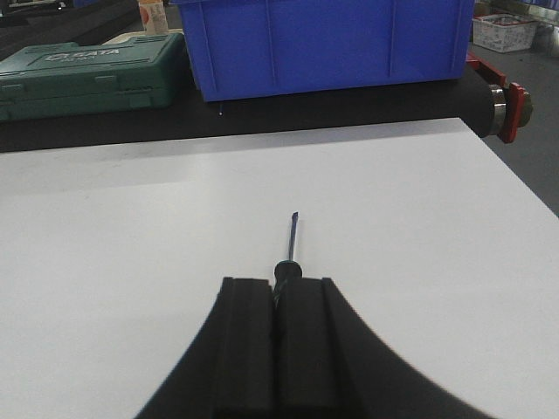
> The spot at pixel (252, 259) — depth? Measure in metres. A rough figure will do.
It's 0.43m away.
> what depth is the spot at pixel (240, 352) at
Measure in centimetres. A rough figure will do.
The depth is 8cm.
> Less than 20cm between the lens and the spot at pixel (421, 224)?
No
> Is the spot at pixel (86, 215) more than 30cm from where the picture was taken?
Yes
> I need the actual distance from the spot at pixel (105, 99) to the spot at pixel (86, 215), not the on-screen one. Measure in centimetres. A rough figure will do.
Somewhere around 27cm.
